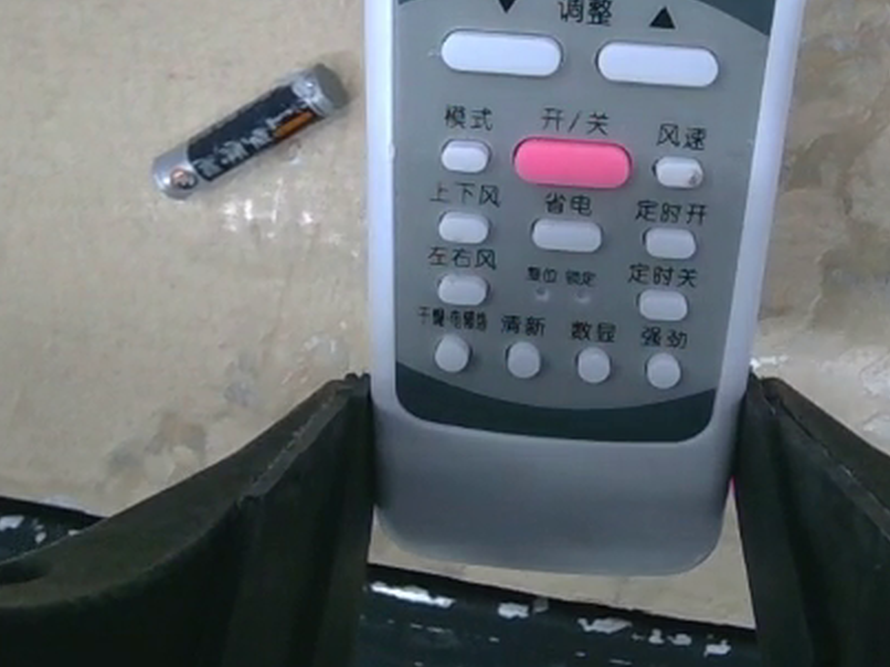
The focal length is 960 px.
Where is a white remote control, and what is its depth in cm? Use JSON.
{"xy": [590, 78], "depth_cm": 11.6}
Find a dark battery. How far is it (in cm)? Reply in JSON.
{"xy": [250, 131], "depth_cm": 18.8}
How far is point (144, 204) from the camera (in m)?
0.205
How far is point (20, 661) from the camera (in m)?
0.048
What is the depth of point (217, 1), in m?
0.189
